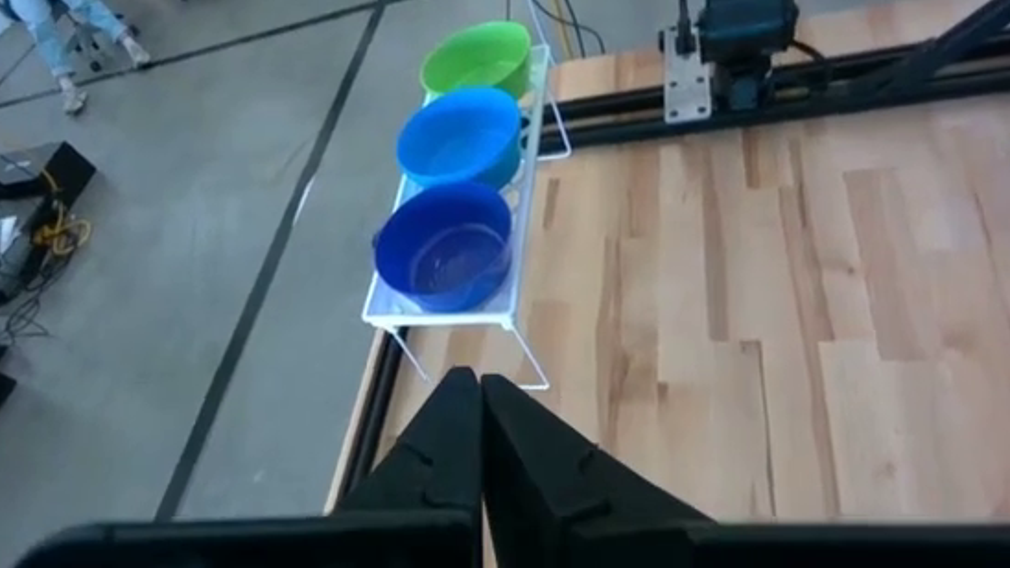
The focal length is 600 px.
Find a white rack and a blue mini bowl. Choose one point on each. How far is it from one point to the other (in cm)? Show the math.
White rack: at (391, 314), depth ≈ 50.6 cm
Blue mini bowl: at (445, 251), depth ≈ 53.9 cm
Gap across the image ≈ 7.2 cm
Depth gap = 53.9 - 50.6 = 3.3 cm
Straight-line distance = √(gap across the image² + depth gap²) = √(7.2² + 3.3²) = 7.9 cm
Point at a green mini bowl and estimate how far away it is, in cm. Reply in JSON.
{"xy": [481, 58], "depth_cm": 65.4}
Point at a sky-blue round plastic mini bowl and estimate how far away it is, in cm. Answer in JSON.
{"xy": [459, 133], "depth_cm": 59.8}
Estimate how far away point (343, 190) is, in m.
2.28
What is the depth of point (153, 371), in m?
2.10
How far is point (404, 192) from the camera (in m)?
0.58
